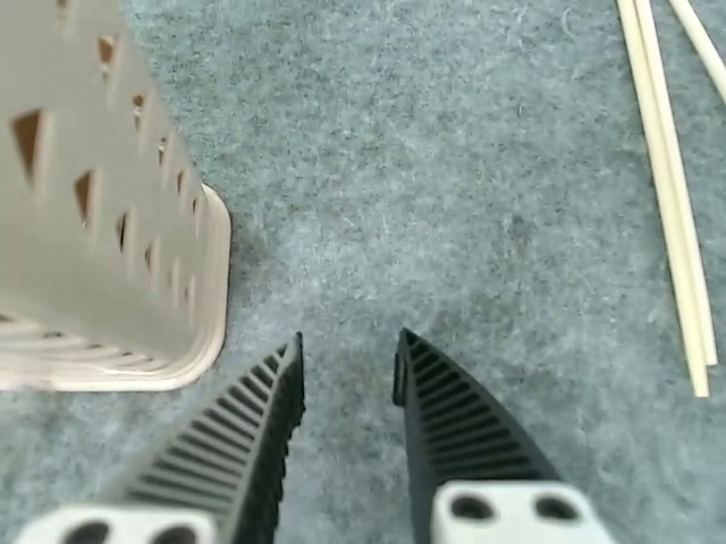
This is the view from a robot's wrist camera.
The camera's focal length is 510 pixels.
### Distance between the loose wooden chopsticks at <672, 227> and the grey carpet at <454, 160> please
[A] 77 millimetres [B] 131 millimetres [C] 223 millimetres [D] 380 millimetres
[A]

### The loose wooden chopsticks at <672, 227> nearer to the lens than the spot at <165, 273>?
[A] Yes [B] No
[B]

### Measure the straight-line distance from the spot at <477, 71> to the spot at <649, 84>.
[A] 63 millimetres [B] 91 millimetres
[A]

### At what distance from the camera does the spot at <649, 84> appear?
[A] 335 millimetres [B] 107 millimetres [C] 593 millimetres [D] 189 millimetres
[D]

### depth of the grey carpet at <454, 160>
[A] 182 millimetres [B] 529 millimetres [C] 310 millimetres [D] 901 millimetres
[A]

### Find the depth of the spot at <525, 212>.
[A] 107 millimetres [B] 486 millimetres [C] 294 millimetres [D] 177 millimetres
[D]

